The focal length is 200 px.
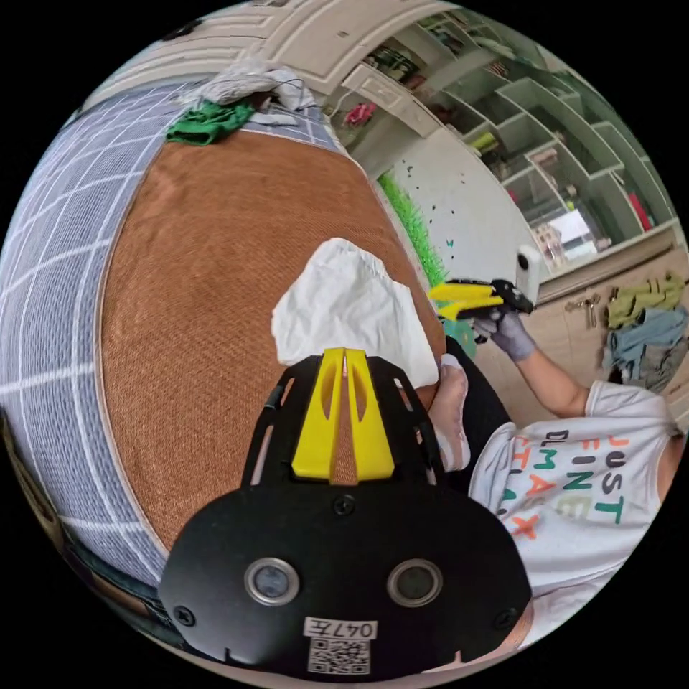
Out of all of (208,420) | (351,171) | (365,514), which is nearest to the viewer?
(365,514)

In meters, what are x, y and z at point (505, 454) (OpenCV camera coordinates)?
(0.404, 0.264, 0.375)

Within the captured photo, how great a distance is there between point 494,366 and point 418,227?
4.575 feet

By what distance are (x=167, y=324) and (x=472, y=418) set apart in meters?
0.69

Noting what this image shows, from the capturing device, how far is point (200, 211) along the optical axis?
27.7 cm

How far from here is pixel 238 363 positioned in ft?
0.90

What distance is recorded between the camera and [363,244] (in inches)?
20.05

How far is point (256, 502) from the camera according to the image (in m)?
0.04

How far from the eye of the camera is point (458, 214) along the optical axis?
4.181ft

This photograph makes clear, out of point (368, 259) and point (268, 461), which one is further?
point (368, 259)

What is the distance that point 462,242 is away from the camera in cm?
133.7

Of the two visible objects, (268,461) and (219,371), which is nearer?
(268,461)

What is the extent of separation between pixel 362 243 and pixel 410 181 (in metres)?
1.76

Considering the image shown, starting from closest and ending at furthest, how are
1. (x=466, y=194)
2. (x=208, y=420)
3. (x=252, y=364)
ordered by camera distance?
(x=208, y=420) < (x=252, y=364) < (x=466, y=194)

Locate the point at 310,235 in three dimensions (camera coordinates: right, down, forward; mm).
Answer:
(-84, -266, 415)

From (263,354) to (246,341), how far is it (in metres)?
0.03

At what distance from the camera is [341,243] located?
0.44 metres

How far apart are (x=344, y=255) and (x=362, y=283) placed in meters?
0.08

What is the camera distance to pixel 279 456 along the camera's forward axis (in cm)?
6.5

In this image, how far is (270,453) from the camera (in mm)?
65

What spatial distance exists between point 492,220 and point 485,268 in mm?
385

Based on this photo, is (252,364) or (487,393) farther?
(487,393)

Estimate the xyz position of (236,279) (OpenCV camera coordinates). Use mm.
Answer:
(-188, -121, 300)
